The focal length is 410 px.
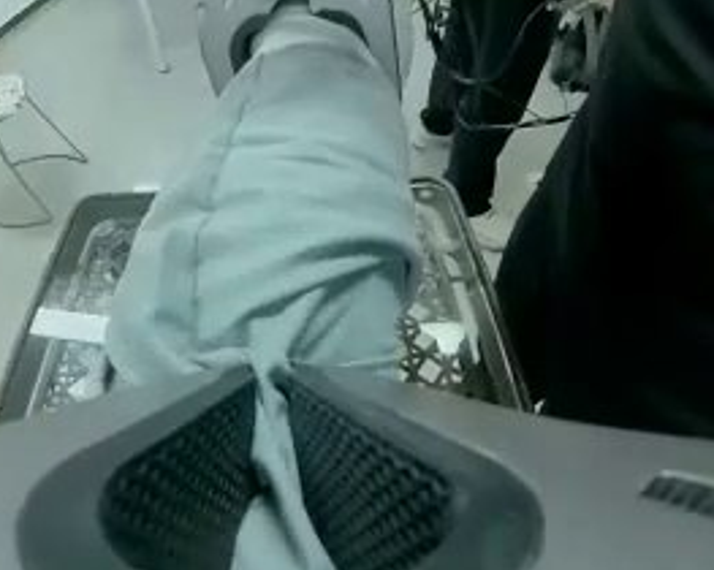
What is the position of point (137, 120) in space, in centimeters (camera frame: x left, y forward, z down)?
(108.5, 171.4, -77.9)

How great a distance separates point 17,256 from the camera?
1252mm

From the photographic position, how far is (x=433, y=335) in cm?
53.5

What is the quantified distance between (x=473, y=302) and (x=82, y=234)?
1.951 feet

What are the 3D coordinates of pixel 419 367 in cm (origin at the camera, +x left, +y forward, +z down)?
(-7.4, 51.0, 9.9)

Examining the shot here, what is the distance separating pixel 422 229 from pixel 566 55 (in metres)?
2.055

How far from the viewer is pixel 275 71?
19.7 centimetres

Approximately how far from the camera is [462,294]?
57.2 centimetres

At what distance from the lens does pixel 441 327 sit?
1.778ft

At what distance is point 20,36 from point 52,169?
217.3cm

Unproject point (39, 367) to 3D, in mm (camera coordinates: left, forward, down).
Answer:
(399, 449, 132)

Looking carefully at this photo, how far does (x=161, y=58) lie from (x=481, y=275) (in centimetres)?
223.8

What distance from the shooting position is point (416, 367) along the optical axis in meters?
0.509

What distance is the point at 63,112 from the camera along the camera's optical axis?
172.6cm

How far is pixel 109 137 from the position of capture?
1.641 metres

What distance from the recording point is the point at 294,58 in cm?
20.3
